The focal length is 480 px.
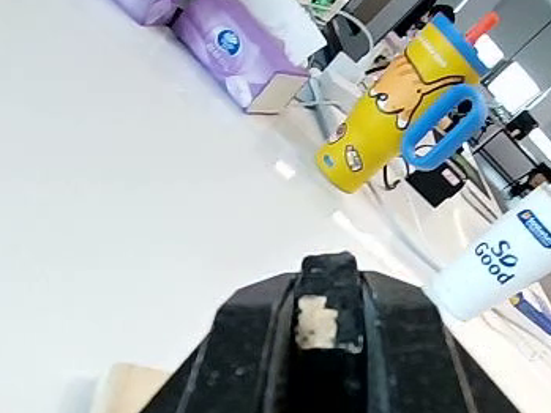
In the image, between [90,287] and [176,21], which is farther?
[176,21]

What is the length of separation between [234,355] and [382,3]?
1040mm

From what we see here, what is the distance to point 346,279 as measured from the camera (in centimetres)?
8.5

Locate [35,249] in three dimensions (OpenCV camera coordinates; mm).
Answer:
(-108, 21, 228)

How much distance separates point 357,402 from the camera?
72 millimetres

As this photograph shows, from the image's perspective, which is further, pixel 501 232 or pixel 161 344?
pixel 501 232

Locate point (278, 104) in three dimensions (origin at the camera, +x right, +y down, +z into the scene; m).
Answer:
(0.005, -0.119, 0.582)

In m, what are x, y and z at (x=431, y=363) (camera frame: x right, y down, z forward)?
(0.021, 0.021, 0.061)

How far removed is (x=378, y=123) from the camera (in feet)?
1.736

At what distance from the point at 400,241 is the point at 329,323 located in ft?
1.736

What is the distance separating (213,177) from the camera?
1.273 ft

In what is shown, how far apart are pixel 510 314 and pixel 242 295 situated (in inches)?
28.55

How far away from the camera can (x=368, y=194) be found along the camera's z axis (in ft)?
2.049

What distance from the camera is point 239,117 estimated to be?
1.678 ft

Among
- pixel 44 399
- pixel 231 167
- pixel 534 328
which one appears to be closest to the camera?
pixel 44 399

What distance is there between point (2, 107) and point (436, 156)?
37.9 centimetres

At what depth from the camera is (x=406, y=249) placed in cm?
57.8

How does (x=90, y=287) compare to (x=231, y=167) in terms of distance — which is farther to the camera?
(x=231, y=167)

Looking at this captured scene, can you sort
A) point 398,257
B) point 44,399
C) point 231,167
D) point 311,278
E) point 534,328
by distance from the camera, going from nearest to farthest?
point 311,278 → point 44,399 → point 231,167 → point 398,257 → point 534,328

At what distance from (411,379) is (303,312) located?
0.024m

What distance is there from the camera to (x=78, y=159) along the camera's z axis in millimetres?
294

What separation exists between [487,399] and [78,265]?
0.217 metres

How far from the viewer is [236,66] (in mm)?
523
